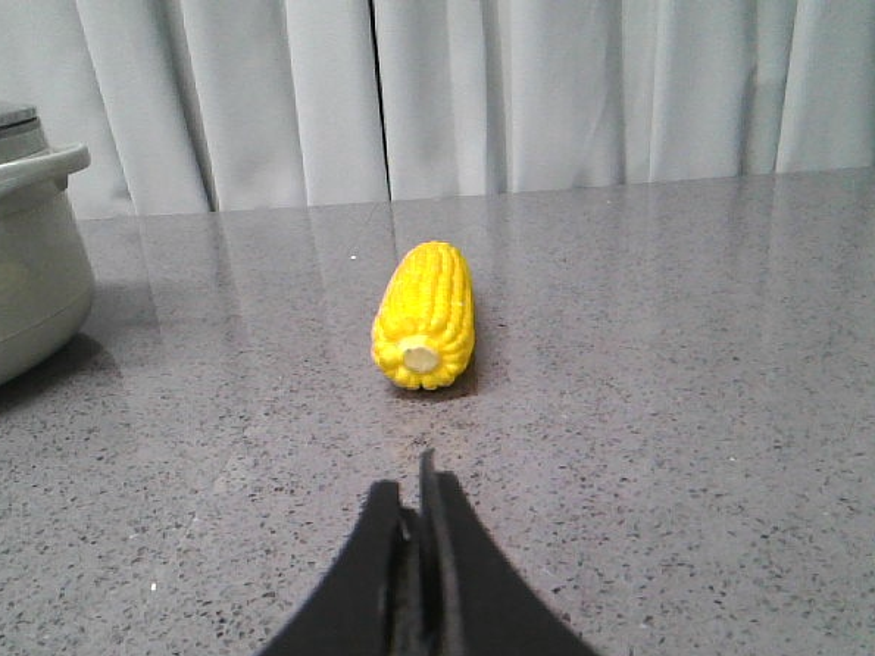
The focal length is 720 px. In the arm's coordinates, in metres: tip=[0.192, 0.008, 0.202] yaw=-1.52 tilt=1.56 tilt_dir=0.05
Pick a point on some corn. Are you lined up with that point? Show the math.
Corn: at (424, 315)
Where the gripper would land if it went straight down: below the image
Gap right in the image ≈ 0.001 m
Gap up in the image ≈ 0.231 m
Image right, in the arm's axes = (cos(yaw), sin(yaw)) = (cos(-1.52), sin(-1.52)) = (0.051, -0.999)
Image up, in the arm's axes = (-sin(yaw), cos(yaw)) = (0.999, 0.051)
Move = gap right × image right + gap up × image up = 0.001 × (0.051, -0.999) + 0.231 × (0.999, 0.051) = (0.231, 0.011) m
New position = tip + move = (0.192, 0.008) + (0.231, 0.011) = (0.423, 0.019) m
Distance to move = √(0.231² + 0.011²) = 0.231 m
Lined up (within 0.02 m)? 0.231 ≥ 0.02, so no
